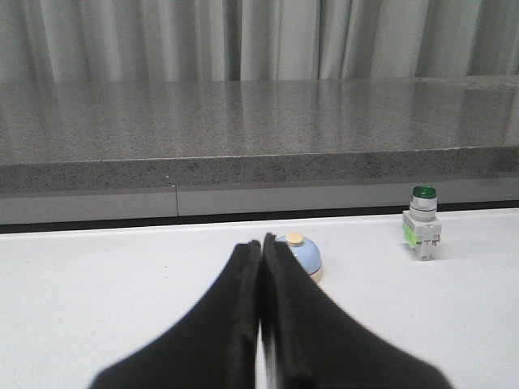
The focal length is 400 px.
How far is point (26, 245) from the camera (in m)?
0.498
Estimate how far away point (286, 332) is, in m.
0.071
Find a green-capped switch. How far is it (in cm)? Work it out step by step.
Location: (422, 232)
Edge pixels: (416, 186), (427, 259)
Span in the image = √((427 − 416)² + (259 − 186)²) = 74 px
Physical span ≈ 8.5 cm
Distance = focal length × physical span / span in the image = 400 × 8.5 / 74 = 45.9 cm
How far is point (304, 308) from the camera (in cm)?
7.9
